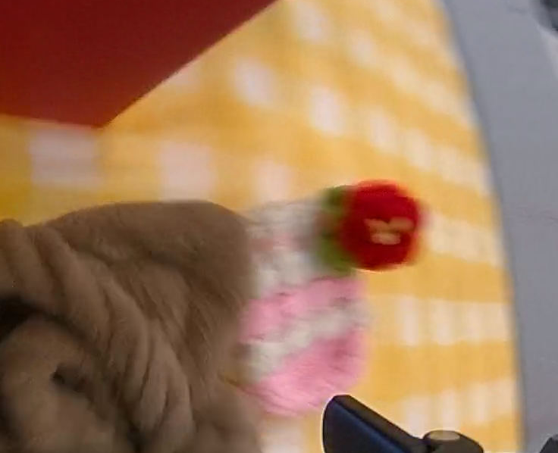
What's the depth of point 502,60 in this frame?
A. 3018 millimetres B. 1501 millimetres C. 746 millimetres D. 371 millimetres
B.
How far off is point 105,82 from whoever took this picture?
A. 348 millimetres B. 193 millimetres C. 627 millimetres D. 1129 millimetres
B.
Measure how far point 274,424 and point 275,29 are from each other.
A. 214 millimetres B. 449 millimetres
A.
How much distance separates the camera from point 94,180?
A. 214 millimetres B. 453 millimetres
A.
What's the distance from my viewpoint to point 495,91?
A. 1510 millimetres B. 999 millimetres
A.
